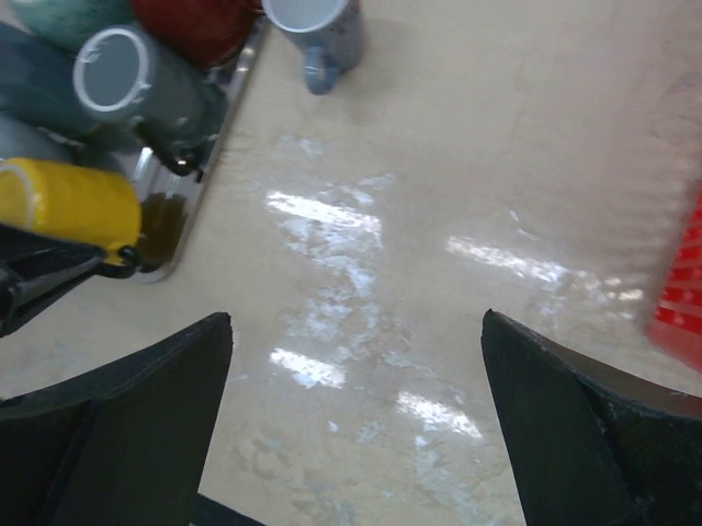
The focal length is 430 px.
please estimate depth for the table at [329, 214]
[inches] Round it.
15
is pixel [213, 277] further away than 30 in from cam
no
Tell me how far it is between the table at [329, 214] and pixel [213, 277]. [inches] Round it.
5
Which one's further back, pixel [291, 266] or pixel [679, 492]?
pixel [291, 266]
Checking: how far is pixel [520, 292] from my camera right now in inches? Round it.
14
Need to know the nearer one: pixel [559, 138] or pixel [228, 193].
pixel [559, 138]
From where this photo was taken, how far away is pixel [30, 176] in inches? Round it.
13
